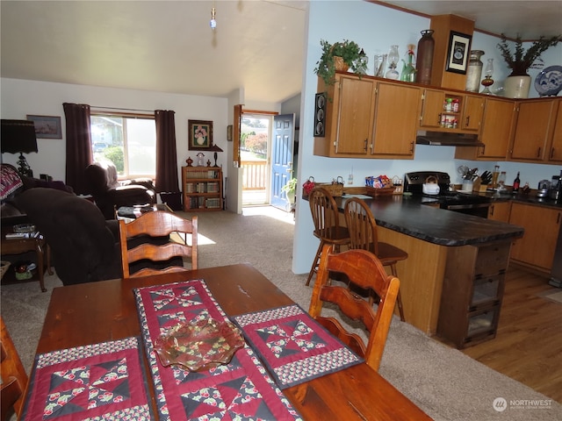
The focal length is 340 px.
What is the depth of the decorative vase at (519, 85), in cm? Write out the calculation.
Edge pixels: (503, 86), (530, 86)
Physical size ≈ 31.6 cm
Apparent size = 530 − 503 = 27 px
Depth = focal length × physical size / apparent size = 340 × 31.6 / 27 = 397.9 cm
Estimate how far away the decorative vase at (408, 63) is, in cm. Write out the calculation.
Edge pixels: (410, 43), (407, 82)
Physical size ≈ 39.5 cm
Apparent size = √((410 − 407)² + (82 − 43)²) = 39 px
Depth = focal length × physical size / apparent size = 340 × 39.5 / 39 = 344.4 cm
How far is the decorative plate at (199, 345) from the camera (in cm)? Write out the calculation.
Edge pixels: (154, 351), (244, 339)
Physical size ≈ 26.7 cm
Apparent size = √((244 − 154)² + (351 − 339)²) = 91 px
Depth = focal length × physical size / apparent size = 340 × 26.7 / 91 = 99.8 cm
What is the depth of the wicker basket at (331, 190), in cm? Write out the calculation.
Edge pixels: (315, 186), (343, 188)
Physical size ≈ 28.3 cm
Apparent size = √((343 − 315)² + (188 − 186)²) = 28 px
Depth = focal length × physical size / apparent size = 340 × 28.3 / 28 = 343.6 cm
